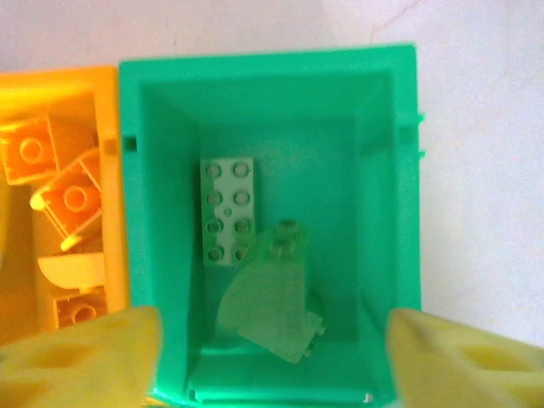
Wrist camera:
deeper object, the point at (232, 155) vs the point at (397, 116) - The point at (232, 155).
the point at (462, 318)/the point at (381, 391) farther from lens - The point at (462, 318).
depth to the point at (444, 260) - 20.4 cm.
